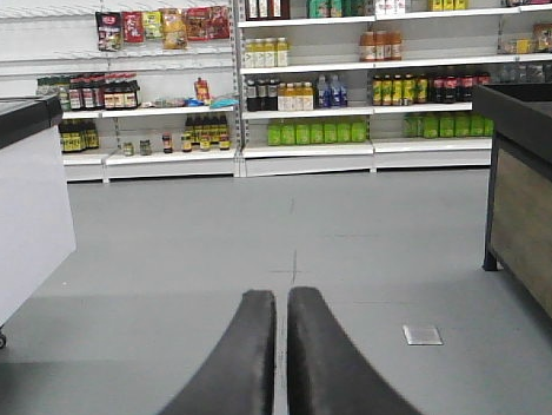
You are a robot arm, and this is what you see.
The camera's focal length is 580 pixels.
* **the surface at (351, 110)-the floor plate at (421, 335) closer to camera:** floor plate at (421, 335)
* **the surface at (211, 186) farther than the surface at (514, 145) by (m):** 1.74
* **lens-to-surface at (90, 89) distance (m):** 3.90
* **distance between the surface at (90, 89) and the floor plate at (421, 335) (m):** 2.88
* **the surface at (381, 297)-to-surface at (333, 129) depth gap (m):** 1.78
